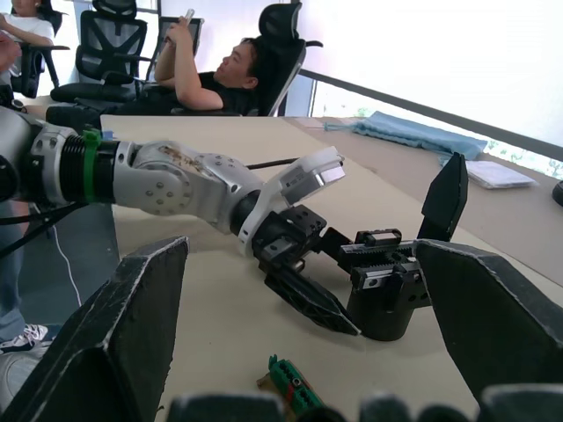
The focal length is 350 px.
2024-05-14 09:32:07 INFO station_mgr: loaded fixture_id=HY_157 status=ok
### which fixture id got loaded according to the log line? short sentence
The loaded fixture id was HY_157.

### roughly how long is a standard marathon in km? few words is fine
About 42.2 km

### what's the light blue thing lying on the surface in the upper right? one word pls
Cloth

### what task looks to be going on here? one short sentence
A robot arm is handling a black cylindrical object on a table with its gripper.

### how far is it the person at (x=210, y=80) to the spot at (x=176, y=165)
46.7 inches or so.

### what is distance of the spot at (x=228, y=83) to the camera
Around 51.6 inches.

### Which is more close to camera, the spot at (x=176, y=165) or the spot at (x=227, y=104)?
The spot at (x=176, y=165) is the nearer one.

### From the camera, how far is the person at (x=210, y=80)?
The depth is 53.3 inches.

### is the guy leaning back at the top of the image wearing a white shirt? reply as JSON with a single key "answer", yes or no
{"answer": "no"}

